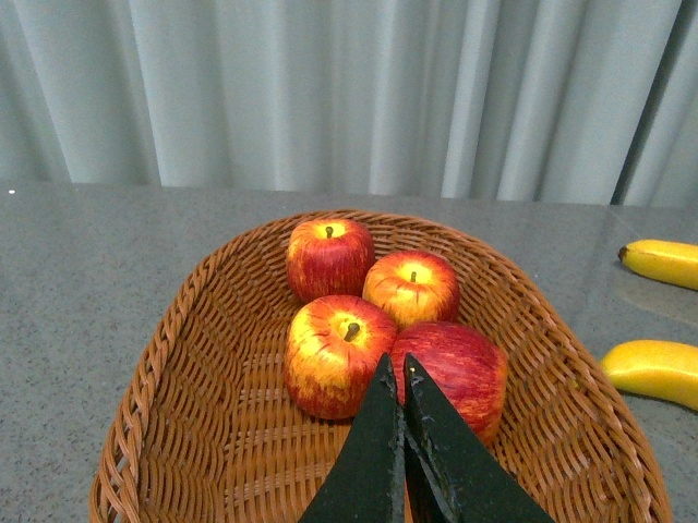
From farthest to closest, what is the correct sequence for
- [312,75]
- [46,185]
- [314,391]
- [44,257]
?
[46,185] > [312,75] > [44,257] > [314,391]

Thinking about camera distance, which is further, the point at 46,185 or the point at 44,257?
the point at 46,185

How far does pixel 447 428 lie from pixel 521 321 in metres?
0.235

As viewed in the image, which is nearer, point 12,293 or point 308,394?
point 308,394

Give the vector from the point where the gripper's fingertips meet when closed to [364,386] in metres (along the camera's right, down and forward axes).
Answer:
(-0.002, 0.046, 0.134)

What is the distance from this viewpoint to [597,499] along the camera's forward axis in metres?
0.188

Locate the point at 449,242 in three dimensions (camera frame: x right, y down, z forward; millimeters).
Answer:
(84, -21, 362)

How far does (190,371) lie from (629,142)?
23.79 inches

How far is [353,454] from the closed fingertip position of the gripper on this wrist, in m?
0.038

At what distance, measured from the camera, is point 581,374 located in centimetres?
22.7

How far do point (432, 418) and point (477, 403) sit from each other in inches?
5.79

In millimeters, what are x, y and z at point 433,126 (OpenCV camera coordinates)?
(117, -196, 602)

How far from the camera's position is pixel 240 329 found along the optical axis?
1.030 feet

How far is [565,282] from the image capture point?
0.428 m

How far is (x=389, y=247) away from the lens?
385 millimetres

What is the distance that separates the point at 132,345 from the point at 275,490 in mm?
176

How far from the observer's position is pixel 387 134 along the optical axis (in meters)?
0.584

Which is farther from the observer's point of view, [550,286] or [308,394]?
[550,286]

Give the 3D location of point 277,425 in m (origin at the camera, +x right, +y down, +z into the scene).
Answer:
(-0.042, 0.094, 0.258)

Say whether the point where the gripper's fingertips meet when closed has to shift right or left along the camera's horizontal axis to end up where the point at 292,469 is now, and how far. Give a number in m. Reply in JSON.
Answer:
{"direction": "left", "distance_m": 0.040}

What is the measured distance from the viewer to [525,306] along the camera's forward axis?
0.949 ft

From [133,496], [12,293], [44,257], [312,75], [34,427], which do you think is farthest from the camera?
[312,75]

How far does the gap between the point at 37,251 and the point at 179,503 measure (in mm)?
385

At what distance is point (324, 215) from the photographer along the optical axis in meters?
0.384

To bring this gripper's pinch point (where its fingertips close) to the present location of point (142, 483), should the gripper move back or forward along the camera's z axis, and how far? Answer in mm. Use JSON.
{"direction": "forward", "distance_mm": 74}

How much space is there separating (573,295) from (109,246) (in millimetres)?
475

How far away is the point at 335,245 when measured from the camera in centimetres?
31.2
